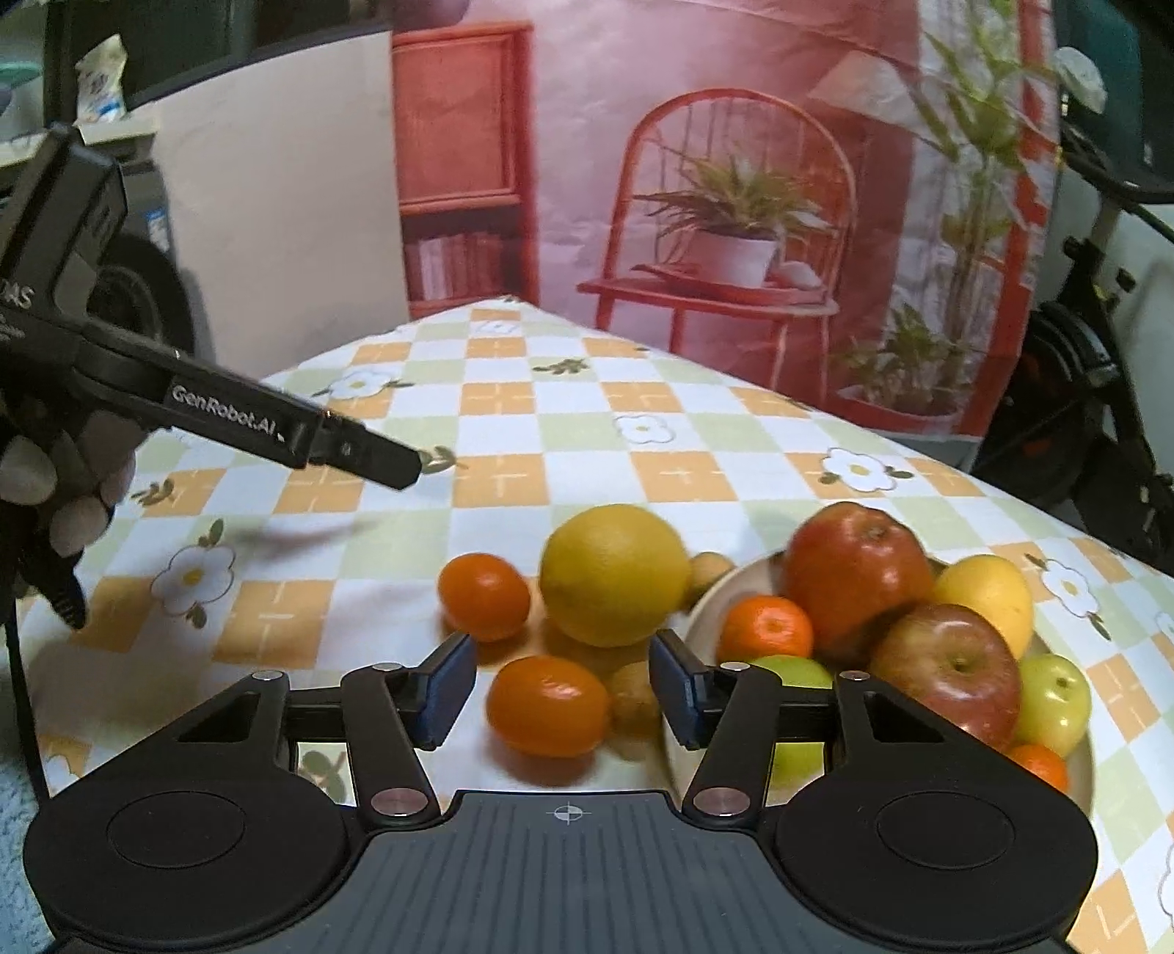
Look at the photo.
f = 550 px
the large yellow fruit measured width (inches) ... 2.3
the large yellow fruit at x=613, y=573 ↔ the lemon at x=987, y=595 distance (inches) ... 6.0
